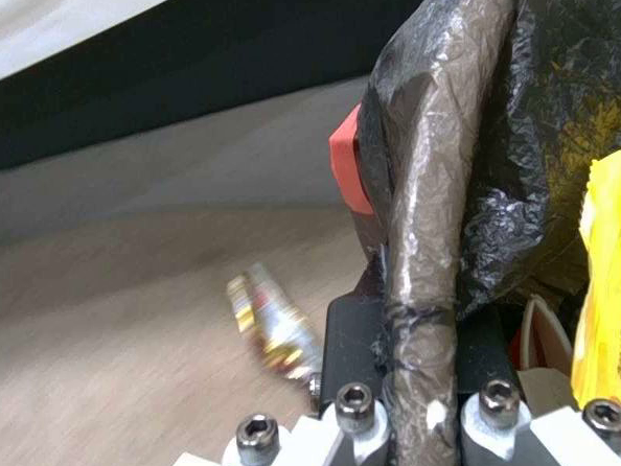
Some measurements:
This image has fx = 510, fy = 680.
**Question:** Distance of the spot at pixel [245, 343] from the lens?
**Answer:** about 55.9 cm

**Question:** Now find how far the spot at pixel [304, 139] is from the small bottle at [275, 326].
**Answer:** about 15.9 cm

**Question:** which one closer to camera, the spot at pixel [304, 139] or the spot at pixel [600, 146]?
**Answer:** the spot at pixel [600, 146]

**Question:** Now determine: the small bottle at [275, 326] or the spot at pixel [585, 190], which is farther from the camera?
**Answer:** the small bottle at [275, 326]

